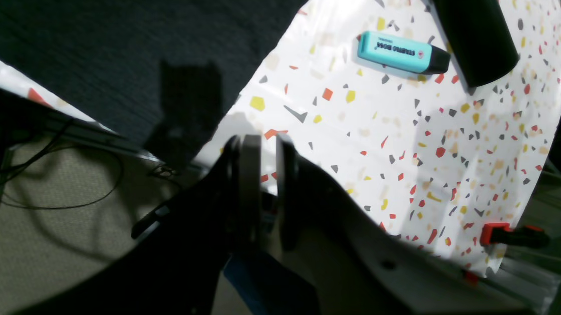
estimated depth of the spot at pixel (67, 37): 15 centimeters.
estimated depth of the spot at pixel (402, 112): 29 centimeters.
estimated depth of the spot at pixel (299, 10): 22 centimeters.
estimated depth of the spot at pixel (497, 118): 37 centimeters.
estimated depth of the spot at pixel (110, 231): 83 centimeters.
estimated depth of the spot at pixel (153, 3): 17 centimeters.
